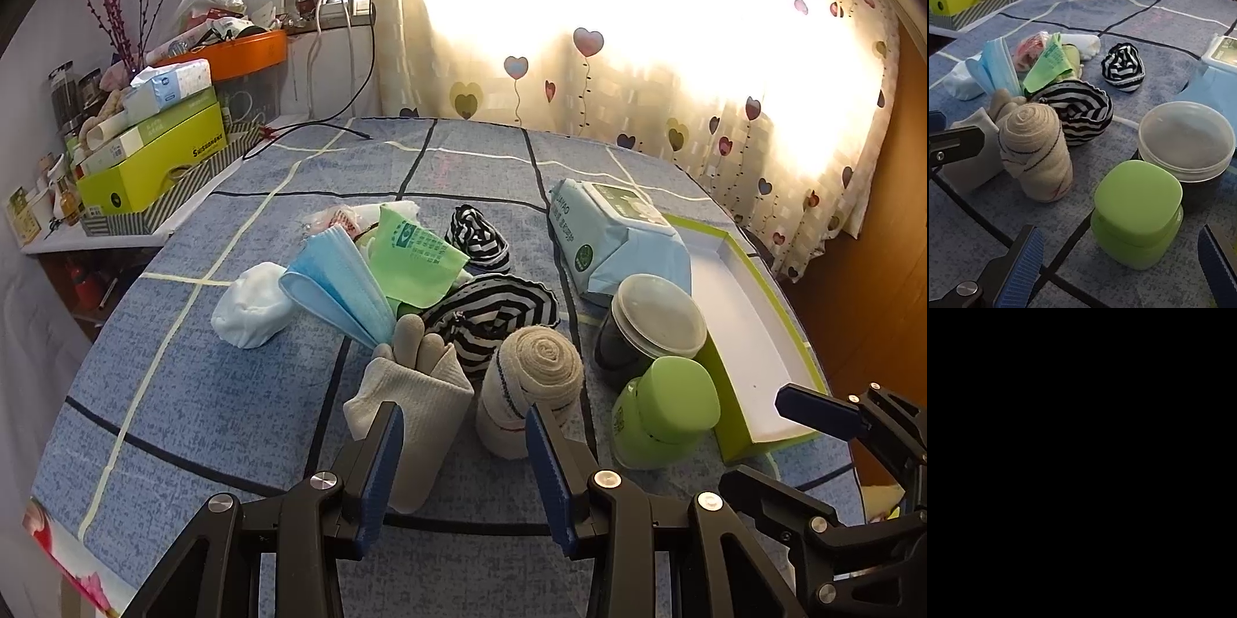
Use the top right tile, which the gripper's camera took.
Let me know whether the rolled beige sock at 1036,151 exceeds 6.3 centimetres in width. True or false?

False

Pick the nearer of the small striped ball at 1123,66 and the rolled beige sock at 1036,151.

The rolled beige sock

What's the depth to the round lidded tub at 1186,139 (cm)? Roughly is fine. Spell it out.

Twenty centimetres

